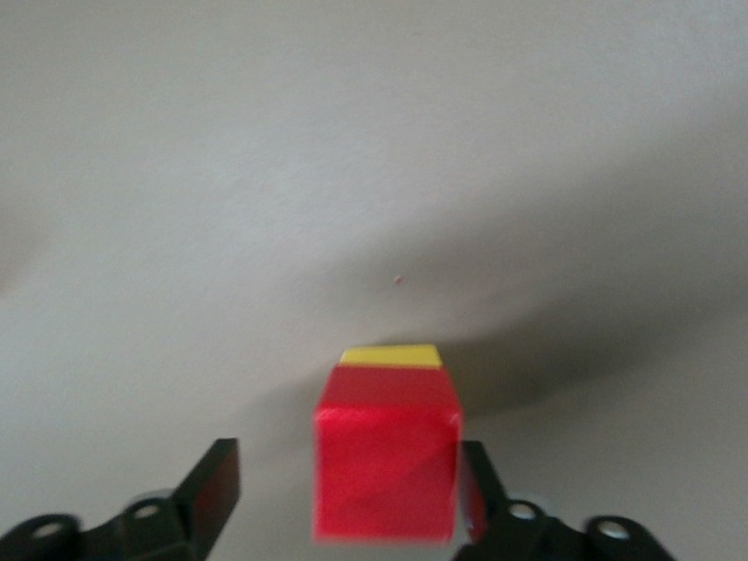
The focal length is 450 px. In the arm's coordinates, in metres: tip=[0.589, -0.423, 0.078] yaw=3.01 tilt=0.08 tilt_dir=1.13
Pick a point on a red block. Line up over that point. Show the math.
Red block: at (388, 423)
Where the gripper would land: (349, 456)
Error right in the image ≈ 0.015 m
Error up in the image ≈ 0.016 m
Image right, in the arm's axes = (cos(yaw), sin(yaw)) = (cos(3.01), sin(3.01)) = (-0.991, 0.131)
Image up, in the arm's axes = (-sin(yaw), cos(yaw)) = (-0.131, -0.991)
Move = error right × image right + error up × image up = 0.015 × (-0.991, 0.131) + 0.016 × (-0.131, -0.991) = (-0.017, -0.014) m
New position = tip + move = (0.589, -0.423) + (-0.017, -0.014) = (0.572, -0.437) m
Length of the move = √((-0.017)² + (-0.014)²) = 0.022 m
Lined up already (within 0.02 m)? 0.022 ≥ 0.02, so no
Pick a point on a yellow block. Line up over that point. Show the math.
Yellow block: at (401, 355)
Where the gripper would land: (349, 456)
Error right in the image ≈ 0.021 m
Error up in the image ≈ 0.015 m
Image right, in the arm's axes = (cos(yaw), sin(yaw)) = (cos(3.01), sin(3.01)) = (-0.991, 0.131)
Image up, in the arm's axes = (-sin(yaw), cos(yaw)) = (-0.131, -0.991)
Move = error right × image right + error up × image up = 0.021 × (-0.991, 0.131) + 0.015 × (-0.131, -0.991) = (-0.023, -0.012) m
New position = tip + move = (0.589, -0.423) + (-0.023, -0.012) = (0.566, -0.435) m
Length of the move = √((-0.023)² + (-0.012)²) = 0.026 m
Lined up already (within 0.02 m)? 0.026 ≥ 0.02, so no
